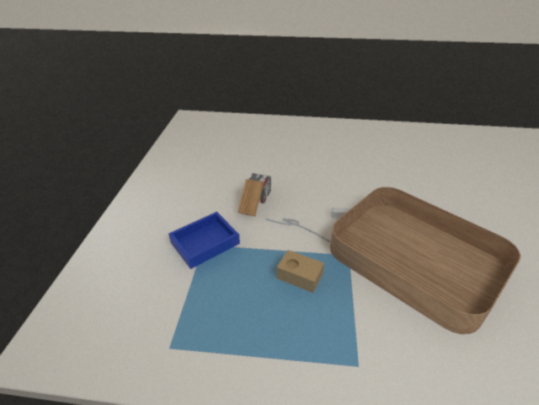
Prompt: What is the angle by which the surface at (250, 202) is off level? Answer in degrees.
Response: Around 41°.

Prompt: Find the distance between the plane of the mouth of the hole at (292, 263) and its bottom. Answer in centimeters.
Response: Around 0.9 cm.

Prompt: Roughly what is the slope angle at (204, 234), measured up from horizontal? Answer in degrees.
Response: Around 0°.

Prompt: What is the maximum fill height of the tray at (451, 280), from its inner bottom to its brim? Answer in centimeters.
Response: Around 6.0 cm.

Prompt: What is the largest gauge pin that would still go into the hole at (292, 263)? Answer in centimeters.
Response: Around 2.9 cm.

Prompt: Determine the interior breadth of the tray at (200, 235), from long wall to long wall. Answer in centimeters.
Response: Around 8.9 cm.

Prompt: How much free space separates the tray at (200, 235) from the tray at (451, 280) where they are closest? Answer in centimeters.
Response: Around 21.7 cm.

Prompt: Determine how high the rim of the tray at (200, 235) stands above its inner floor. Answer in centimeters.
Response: Around 2.5 cm.

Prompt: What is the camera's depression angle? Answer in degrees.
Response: Around 39°.

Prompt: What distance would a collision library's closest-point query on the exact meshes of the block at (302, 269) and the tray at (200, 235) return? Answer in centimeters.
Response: Around 12.7 cm.

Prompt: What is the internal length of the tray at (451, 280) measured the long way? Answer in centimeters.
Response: Around 34.5 cm.

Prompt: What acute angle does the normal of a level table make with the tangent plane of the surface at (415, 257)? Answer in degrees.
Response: Around 90°.

